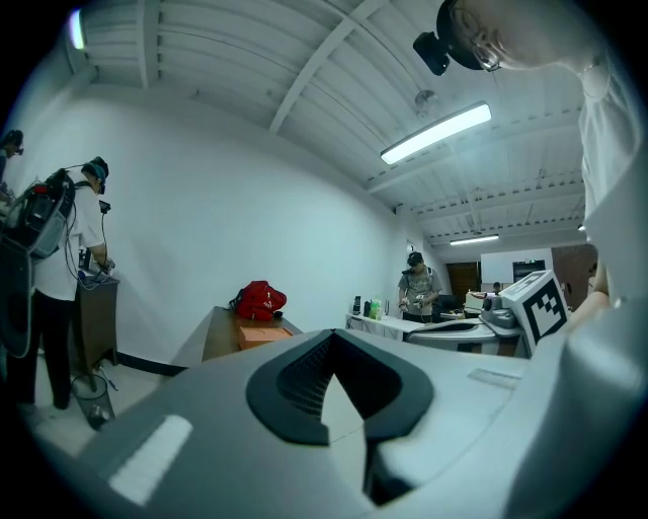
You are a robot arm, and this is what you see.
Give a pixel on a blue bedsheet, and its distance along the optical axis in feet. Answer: no blue bedsheet in view
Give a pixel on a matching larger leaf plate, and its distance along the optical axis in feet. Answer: not in this picture
I want to know how far point (350, 240) is from the camera. Report lengths in feet. Just the number. Answer: 6.9
